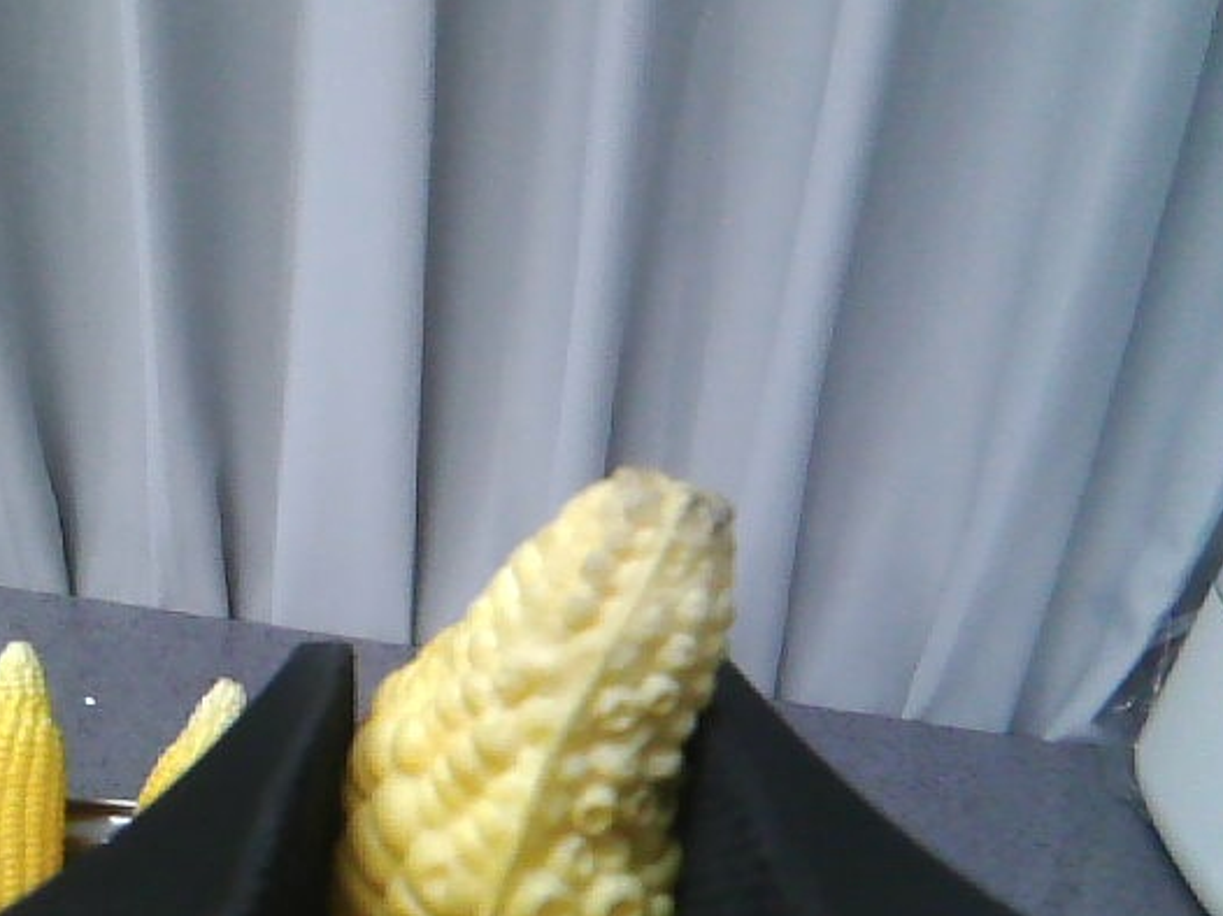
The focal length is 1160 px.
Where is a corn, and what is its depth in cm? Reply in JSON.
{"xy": [508, 859], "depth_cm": 10.2}
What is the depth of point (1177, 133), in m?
0.599
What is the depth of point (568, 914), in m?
0.102
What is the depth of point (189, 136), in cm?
68.7
